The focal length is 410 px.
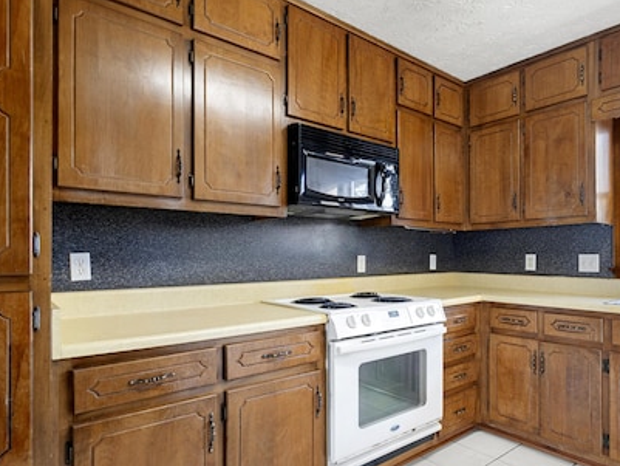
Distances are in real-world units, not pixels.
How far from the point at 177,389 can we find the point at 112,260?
77 cm

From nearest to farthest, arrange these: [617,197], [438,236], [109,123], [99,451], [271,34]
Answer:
1. [99,451]
2. [109,123]
3. [271,34]
4. [617,197]
5. [438,236]

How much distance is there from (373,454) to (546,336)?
124 centimetres

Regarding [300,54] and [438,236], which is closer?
[300,54]

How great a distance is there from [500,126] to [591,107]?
1.95 ft

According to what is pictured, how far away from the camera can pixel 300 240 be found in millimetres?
2559

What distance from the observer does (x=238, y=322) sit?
5.40 feet

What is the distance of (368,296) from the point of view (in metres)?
2.51

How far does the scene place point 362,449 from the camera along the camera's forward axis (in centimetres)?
191

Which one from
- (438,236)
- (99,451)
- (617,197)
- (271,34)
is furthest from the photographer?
(438,236)

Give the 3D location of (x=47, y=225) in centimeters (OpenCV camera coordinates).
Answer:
(-76, -2, 124)

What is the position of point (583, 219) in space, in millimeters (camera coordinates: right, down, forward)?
(1718, -83, 2434)

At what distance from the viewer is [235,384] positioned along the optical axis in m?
1.58

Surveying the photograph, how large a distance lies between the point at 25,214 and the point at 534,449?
9.14 ft

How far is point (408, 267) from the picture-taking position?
3.15m

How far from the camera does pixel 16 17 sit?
1195mm

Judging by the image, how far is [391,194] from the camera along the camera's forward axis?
2.49 meters

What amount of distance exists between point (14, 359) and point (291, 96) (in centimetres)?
162

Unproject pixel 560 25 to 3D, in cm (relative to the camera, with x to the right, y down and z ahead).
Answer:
(146, -120, 232)

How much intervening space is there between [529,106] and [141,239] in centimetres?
258

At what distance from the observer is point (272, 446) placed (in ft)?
5.45

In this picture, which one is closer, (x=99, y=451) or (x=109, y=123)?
(x=99, y=451)
